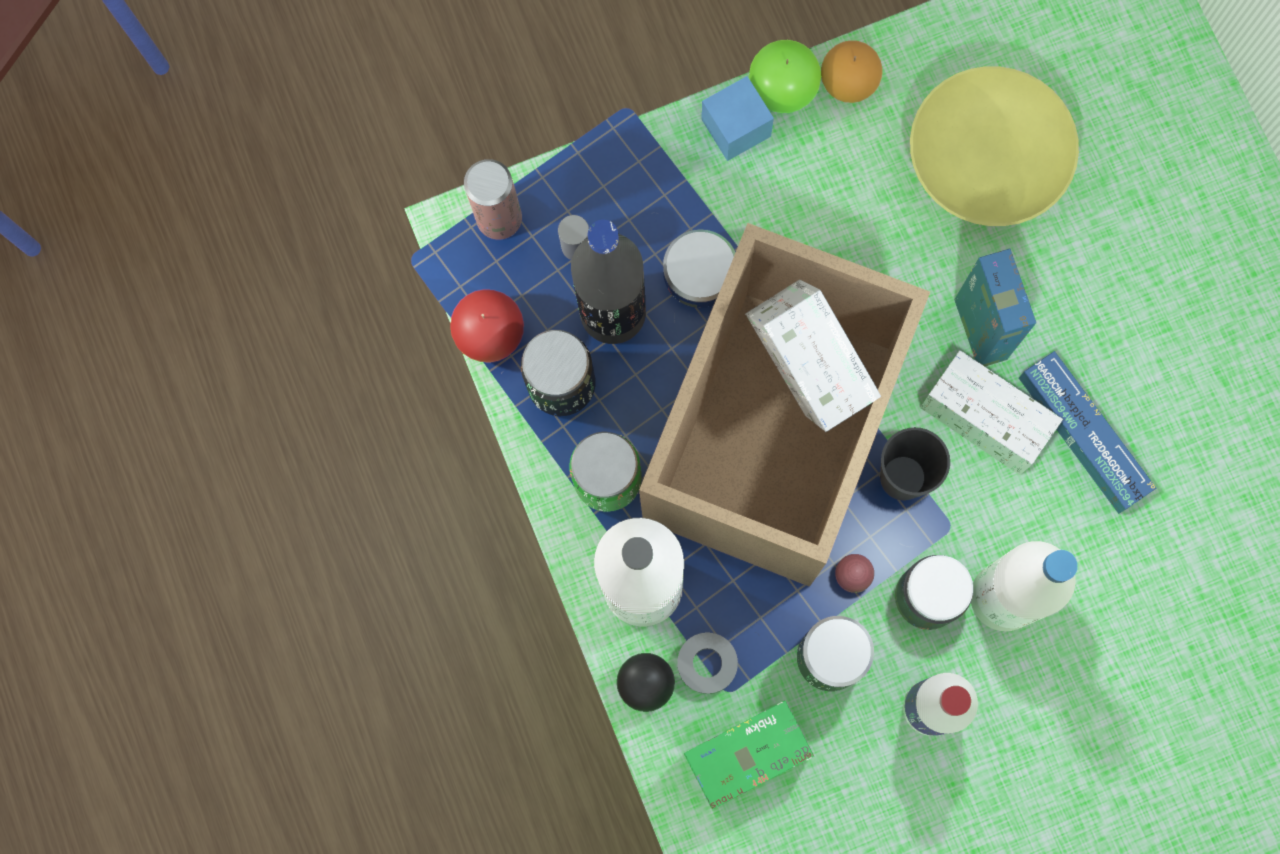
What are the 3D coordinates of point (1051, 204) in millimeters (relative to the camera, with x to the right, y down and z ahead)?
(465, -251, 2033)

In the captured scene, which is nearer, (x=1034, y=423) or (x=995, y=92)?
(x=1034, y=423)

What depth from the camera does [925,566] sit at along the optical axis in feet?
6.239

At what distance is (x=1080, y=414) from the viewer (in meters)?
1.998

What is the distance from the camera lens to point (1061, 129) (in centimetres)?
206.6

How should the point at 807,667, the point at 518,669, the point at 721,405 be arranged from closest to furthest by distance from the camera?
the point at 807,667
the point at 721,405
the point at 518,669

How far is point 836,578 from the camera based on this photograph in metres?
1.980

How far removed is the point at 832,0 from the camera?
10.127 ft

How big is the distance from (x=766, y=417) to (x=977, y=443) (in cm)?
23.8

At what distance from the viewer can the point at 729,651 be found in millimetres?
1970

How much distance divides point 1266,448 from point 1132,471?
0.549 feet

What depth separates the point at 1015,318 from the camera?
188.0 cm

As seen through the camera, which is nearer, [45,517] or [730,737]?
[730,737]

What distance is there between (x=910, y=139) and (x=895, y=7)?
1.111 m

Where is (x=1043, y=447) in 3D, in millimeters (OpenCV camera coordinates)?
(438, 22, 1954)

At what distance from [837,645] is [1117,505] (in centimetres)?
37.1

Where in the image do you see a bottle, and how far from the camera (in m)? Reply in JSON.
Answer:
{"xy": [640, 571], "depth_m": 1.718}

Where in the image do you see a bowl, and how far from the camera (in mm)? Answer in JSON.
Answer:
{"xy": [994, 146], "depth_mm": 2092}

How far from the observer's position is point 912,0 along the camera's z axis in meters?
3.084
